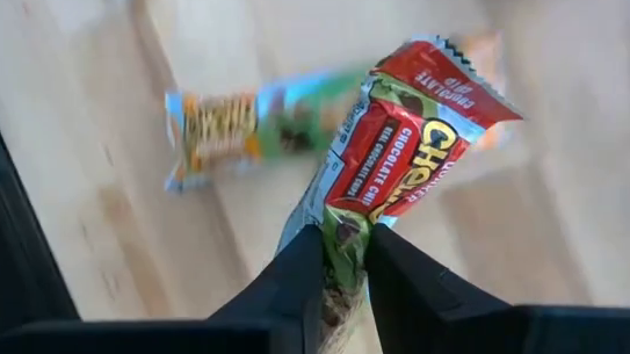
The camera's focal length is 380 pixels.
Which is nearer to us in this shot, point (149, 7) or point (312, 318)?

point (312, 318)

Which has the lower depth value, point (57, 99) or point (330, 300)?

point (330, 300)

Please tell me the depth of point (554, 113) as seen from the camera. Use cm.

14.0

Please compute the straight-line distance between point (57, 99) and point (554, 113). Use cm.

20.9

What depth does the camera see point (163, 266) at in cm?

17.5

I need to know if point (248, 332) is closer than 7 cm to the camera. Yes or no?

yes

